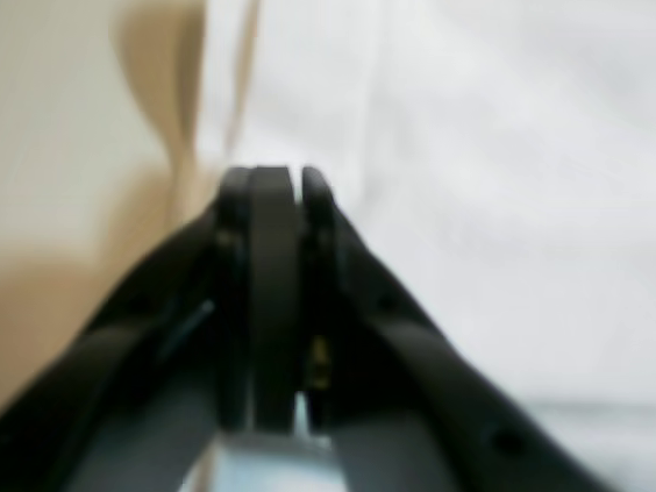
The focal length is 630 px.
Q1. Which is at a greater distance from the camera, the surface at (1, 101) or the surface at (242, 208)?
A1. The surface at (1, 101).

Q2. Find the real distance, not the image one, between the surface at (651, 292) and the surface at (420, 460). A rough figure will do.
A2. 13 centimeters.

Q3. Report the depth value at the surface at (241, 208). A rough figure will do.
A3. 11 centimeters.

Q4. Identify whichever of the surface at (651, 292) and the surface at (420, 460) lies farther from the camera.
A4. The surface at (651, 292).

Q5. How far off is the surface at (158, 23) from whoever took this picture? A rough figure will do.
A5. 18 centimeters.

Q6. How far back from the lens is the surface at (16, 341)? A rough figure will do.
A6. 15 centimeters.

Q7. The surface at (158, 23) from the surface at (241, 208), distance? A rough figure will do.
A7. 10 centimeters.

